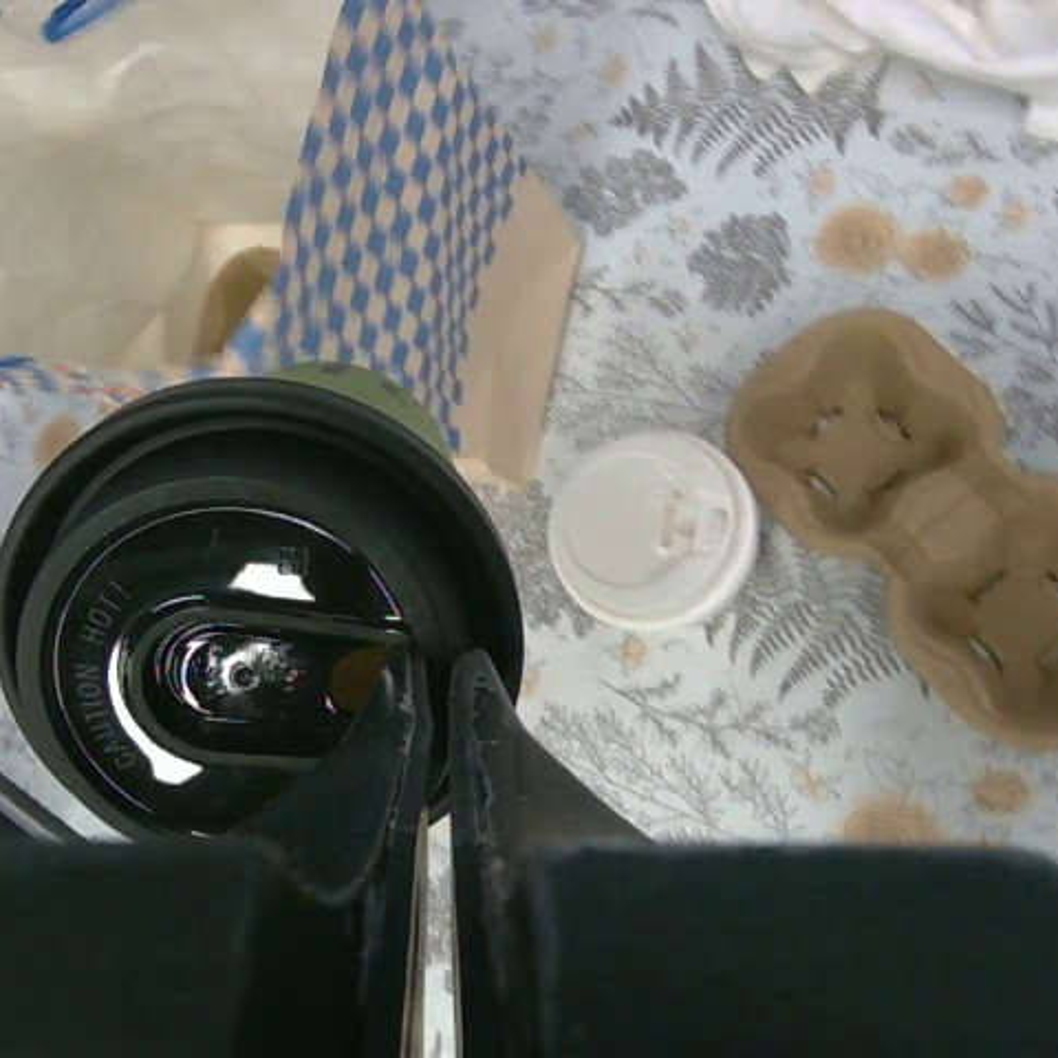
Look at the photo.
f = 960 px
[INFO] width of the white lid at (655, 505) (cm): 8.8
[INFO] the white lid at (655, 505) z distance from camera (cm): 41.0
